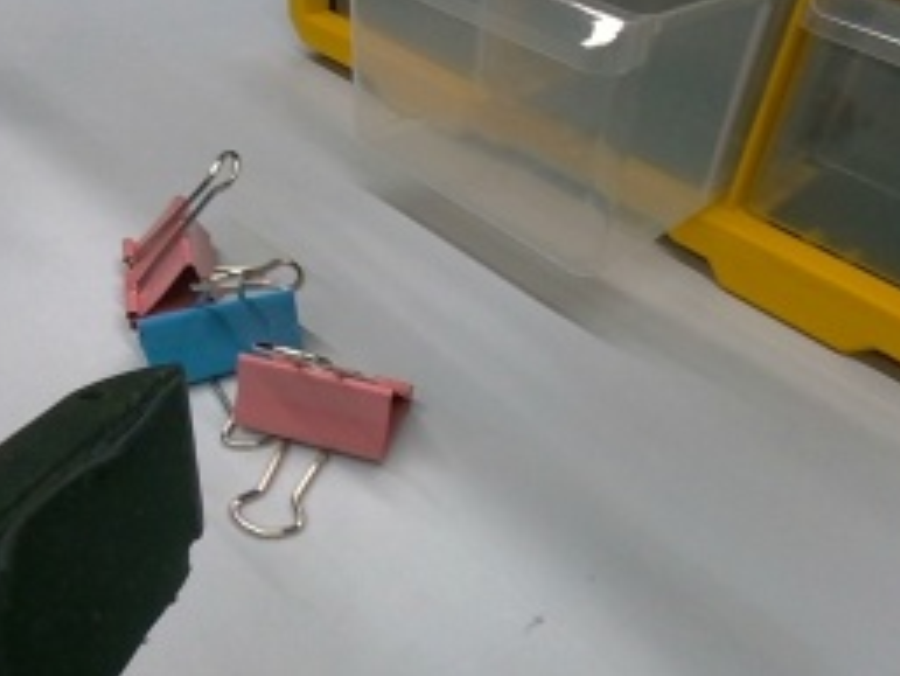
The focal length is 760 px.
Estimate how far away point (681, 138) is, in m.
0.226
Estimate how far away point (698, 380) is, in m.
0.241
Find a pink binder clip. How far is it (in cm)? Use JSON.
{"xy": [169, 257], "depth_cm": 23.0}
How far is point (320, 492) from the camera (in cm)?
19.1
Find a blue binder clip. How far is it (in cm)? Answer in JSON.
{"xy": [194, 338], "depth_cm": 20.5}
